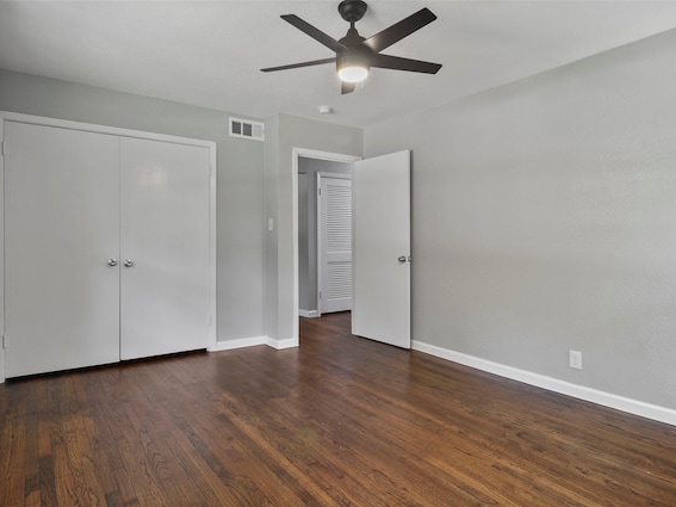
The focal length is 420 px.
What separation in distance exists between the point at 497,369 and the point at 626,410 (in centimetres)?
94

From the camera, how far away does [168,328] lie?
13.2 feet

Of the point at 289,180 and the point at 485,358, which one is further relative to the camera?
the point at 289,180

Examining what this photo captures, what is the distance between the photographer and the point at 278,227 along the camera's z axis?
4361 millimetres

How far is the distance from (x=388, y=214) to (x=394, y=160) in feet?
1.85

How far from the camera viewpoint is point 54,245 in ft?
11.2

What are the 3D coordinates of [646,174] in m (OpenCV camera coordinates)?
(1.99, -0.51, 2.79)

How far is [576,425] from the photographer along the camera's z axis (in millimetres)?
2641

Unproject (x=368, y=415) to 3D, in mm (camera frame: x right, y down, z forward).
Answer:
(197, 1047, 2736)

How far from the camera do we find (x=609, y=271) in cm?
294

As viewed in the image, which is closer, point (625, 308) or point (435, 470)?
point (435, 470)

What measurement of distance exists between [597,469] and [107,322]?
12.2 feet

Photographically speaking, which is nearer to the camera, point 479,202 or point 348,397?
point 348,397

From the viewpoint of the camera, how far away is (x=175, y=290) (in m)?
4.03

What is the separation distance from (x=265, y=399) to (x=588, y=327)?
2.36 m

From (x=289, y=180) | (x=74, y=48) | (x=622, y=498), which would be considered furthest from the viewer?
(x=289, y=180)

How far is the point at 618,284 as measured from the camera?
290cm

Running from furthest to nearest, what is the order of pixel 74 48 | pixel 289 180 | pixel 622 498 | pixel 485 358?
pixel 289 180, pixel 485 358, pixel 74 48, pixel 622 498

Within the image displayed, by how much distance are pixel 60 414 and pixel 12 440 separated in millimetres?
357

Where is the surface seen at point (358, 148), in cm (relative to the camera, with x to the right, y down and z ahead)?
(23, -124, 498)

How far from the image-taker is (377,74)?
3.33 meters

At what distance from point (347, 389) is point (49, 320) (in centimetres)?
250

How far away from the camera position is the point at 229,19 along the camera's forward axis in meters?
2.48
